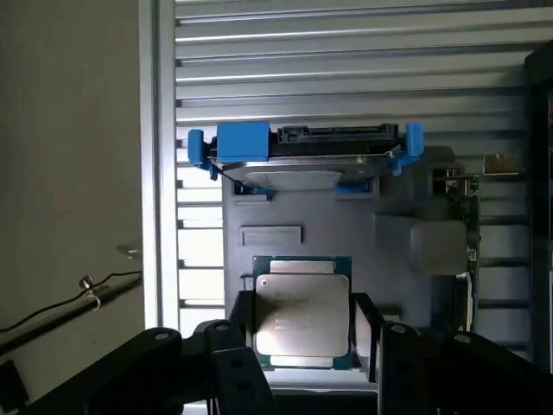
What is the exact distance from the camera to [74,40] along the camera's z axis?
1259 mm

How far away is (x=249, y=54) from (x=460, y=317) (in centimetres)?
29.2

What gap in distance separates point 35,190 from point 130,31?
697 millimetres

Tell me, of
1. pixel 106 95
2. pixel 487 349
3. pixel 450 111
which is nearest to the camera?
pixel 487 349

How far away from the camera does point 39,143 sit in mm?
1279

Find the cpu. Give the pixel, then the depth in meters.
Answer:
[302, 312], 0.139 meters

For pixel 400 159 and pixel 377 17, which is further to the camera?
pixel 377 17

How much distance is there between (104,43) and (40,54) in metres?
0.264

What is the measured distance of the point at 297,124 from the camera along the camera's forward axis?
0.328 metres

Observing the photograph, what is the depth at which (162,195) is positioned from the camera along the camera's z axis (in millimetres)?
343

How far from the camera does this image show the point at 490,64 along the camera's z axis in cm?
30.9

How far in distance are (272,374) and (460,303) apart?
0.601 feet

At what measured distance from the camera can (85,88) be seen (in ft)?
4.118

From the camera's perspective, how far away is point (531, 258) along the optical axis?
11.85 inches

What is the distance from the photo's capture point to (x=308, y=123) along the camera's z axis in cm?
32.7

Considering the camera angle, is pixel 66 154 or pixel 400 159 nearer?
pixel 400 159

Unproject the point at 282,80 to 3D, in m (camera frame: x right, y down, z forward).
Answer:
(0.007, -0.126, 0.328)

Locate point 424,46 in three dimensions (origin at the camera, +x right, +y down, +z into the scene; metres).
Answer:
(0.139, -0.154, 0.315)
